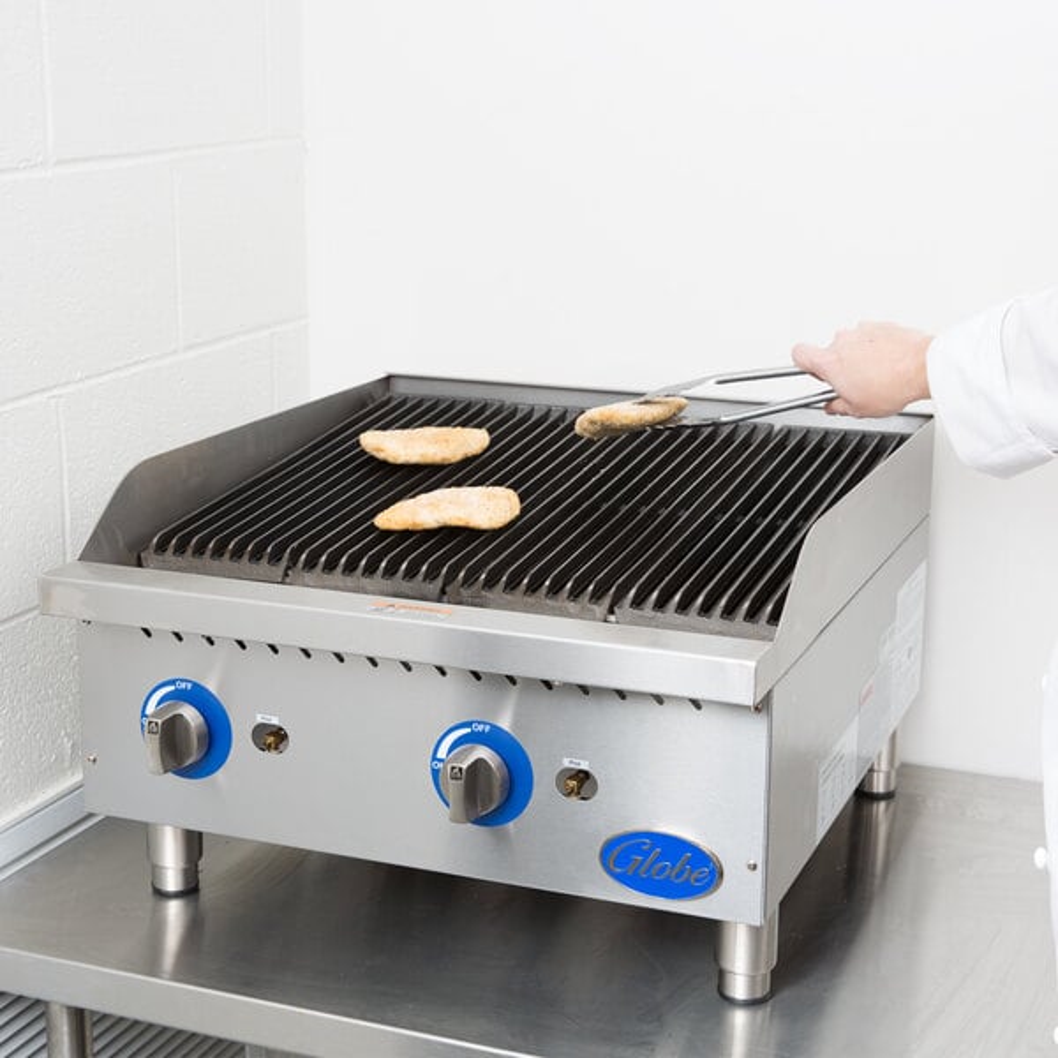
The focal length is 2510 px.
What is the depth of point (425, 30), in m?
2.73
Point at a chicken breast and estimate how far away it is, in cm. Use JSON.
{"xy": [454, 510], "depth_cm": 223.5}
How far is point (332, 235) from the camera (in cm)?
282.1
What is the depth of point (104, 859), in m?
2.36
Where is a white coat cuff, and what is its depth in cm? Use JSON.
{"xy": [981, 397], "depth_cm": 208.7}
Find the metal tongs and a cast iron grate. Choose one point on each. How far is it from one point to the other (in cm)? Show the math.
Metal tongs: pixel (737, 379), depth ≈ 235.7 cm
Cast iron grate: pixel (565, 533), depth ≈ 223.6 cm
Offset in the image plane ≈ 21.8 cm
Depth offset = 235.7 − 223.6 = 12.1 cm
Total distance = √(offset in the image plane² + depth offset²) = √(21.8² + 12.1²) = 24.9 cm
